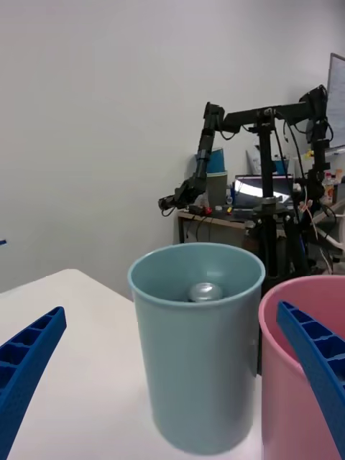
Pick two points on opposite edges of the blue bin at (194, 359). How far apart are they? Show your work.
Actual size ~ 13.8 cm
Opposite edges: (141, 343), (257, 353)
Size in pixels = sqrt((257 - 141)**2 + (353 - 343)**2) = 116 px
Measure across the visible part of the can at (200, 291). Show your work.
Actual size ~ 4.4 cm
Opposite edges: (189, 293), (220, 290)
Size in pixels = sqrt((220 - 189)**2 + (293 - 290)**2) = 31 px
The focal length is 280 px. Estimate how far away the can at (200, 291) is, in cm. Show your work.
Depth = focal length * actual size / size in pixels = 280 * 4.4 / 31 = 39.7 cm
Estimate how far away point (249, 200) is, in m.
1.84
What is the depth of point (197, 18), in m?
1.78
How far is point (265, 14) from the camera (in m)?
2.28
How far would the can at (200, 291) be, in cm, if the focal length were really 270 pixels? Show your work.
Depth = focal length * actual size / size in pixels = 270 * 4.4 / 31 = 38.3 cm
